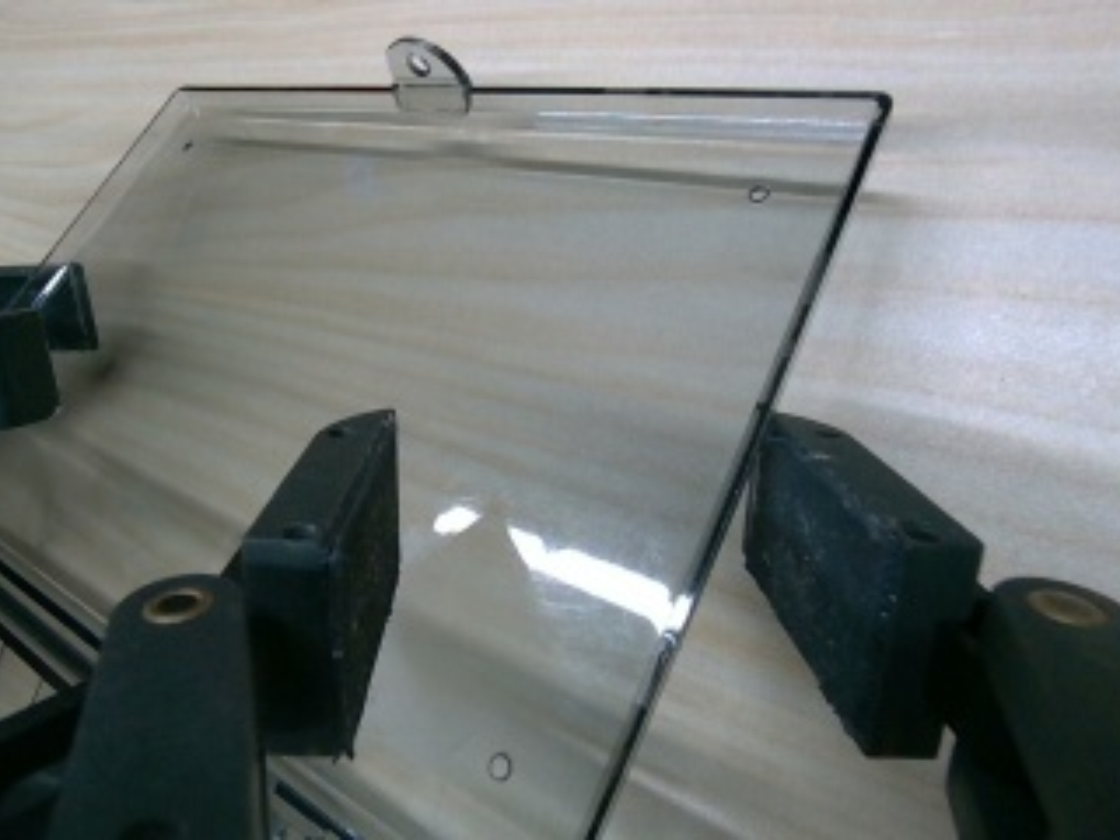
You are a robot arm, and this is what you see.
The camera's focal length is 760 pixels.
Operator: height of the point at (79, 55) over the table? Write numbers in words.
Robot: Zero centimetres
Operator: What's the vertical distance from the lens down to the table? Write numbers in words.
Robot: Twelve centimetres
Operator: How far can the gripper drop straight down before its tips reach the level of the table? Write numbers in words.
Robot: Two centimetres
